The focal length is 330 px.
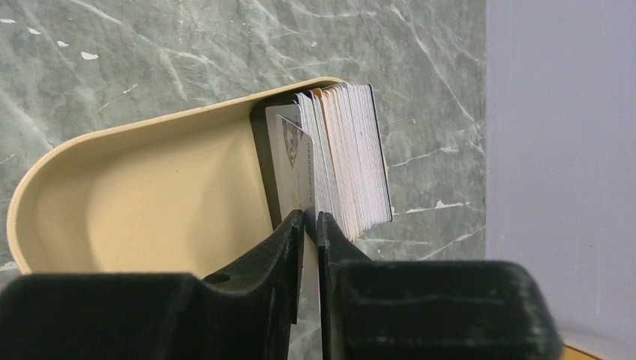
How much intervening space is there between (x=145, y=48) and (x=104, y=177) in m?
0.073

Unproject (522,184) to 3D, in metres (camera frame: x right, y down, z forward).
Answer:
(0.221, 0.007, 0.359)

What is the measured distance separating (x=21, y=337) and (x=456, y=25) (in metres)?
0.400

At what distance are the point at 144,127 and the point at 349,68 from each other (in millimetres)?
166

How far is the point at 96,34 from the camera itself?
162mm

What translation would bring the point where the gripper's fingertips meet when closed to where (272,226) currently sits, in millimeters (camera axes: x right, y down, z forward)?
(-28, 13, 67)

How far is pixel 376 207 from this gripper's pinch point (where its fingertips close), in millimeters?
56

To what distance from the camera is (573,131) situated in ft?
1.042

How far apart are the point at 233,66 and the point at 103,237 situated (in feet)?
0.399

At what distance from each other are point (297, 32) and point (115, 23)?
0.112 meters

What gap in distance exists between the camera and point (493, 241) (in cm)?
38.9

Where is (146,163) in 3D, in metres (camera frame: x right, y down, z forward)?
(-0.095, -0.008, 0.174)

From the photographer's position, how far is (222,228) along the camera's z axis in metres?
0.198

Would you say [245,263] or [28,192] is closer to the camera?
[245,263]

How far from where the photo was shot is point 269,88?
22.0 cm

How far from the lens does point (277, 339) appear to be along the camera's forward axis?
0.080m

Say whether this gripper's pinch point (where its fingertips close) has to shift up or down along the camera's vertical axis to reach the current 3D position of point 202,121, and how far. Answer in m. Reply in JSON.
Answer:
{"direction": "up", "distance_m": 0.049}

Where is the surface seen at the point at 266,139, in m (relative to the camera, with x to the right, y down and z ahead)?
(-0.034, -0.023, 0.193)

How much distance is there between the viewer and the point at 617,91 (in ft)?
0.950

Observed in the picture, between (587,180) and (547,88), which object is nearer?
(587,180)

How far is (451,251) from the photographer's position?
1.147ft

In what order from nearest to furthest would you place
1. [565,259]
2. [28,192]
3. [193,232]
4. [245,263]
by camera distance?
[245,263] → [28,192] → [193,232] → [565,259]

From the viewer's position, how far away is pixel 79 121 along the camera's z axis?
159 millimetres

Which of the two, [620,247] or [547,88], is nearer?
[620,247]

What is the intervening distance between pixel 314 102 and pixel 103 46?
0.112m

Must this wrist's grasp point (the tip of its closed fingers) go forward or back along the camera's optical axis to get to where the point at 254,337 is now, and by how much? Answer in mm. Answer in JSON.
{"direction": "back", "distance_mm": 90}

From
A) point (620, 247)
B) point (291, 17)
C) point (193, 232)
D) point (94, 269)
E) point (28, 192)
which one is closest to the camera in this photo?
point (28, 192)
